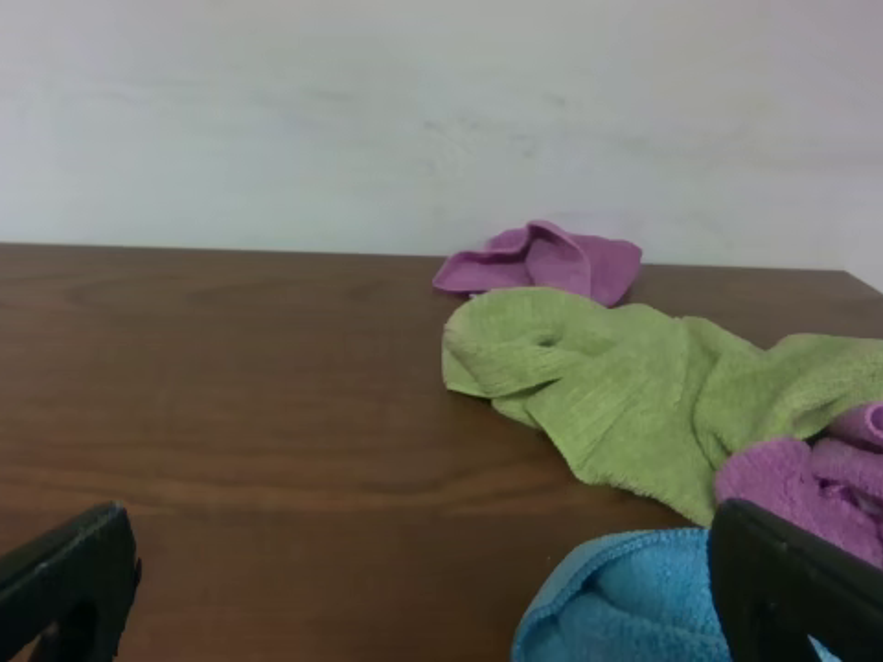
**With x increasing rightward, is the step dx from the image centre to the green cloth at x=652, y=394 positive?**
Yes.

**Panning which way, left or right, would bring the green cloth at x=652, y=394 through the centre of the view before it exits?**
Right.

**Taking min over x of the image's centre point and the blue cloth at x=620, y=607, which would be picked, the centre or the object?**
The centre.

